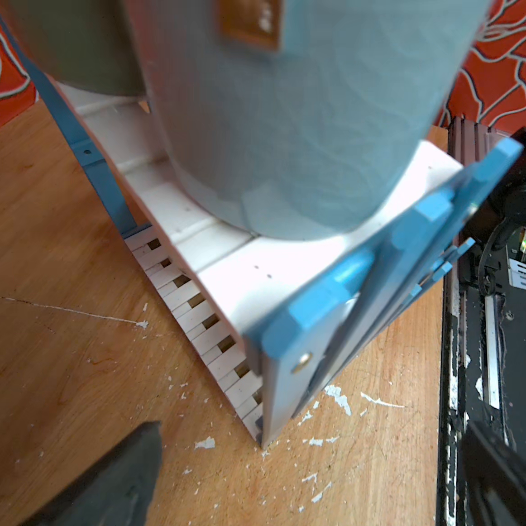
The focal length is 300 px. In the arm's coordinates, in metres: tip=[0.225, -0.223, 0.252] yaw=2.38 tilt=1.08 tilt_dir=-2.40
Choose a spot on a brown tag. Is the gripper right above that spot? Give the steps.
Brown tag: at (251, 24)
Going straight down, the gripper lands at: (278, 470)
Gap right in the picture: about -0.019 m
Gap up in the picture: about 0.040 m
Picture right, in the arm's axes = (cos(yaw), sin(yaw)) = (cos(2.38), sin(2.38)) = (-0.724, 0.690)
Picture up, in the arm's axes = (-sin(yaw), cos(yaw)) = (-0.690, -0.724)
Move = gap right * picture right + gap up * picture up = -0.019 * (-0.724, 0.690) + 0.040 * (-0.690, -0.724) = (-0.014, -0.042) m
Target = tip + move = (0.225, -0.223) + (-0.014, -0.042) = (0.211, -0.265) m
Distance to move = sqrt((-0.014)^2 + (-0.042)^2) = 0.044 m
Lined up (within 0.02 m)? 0.044 >= 0.02, so no
